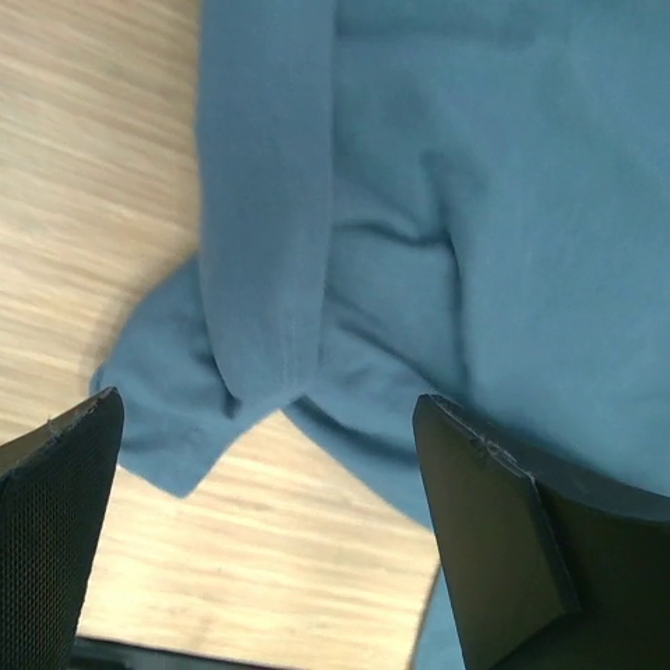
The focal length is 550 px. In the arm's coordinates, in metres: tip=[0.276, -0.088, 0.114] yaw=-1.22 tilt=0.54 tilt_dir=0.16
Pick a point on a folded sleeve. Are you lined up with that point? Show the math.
Folded sleeve: pixel (256, 279)
Where the gripper would land: (248, 304)
Error right in the picture: about 0.004 m
Error up in the picture: about 0.010 m
Picture right, in the arm's axes = (cos(yaw), sin(yaw)) = (cos(-1.22), sin(-1.22)) = (0.344, -0.939)
Picture up, in the arm's axes = (-sin(yaw), cos(yaw)) = (0.939, 0.344)
Move = error right * picture right + error up * picture up = 0.004 * (0.344, -0.939) + 0.010 * (0.939, 0.344) = (0.011, 0.000) m
Target = tip + move = (0.276, -0.088) + (0.011, 0.000) = (0.287, -0.088) m
Distance to move = sqrt(0.011^2 + 0.000^2) = 0.011 m
Lined up (within 0.02 m)? 0.011 < 0.02, so yes
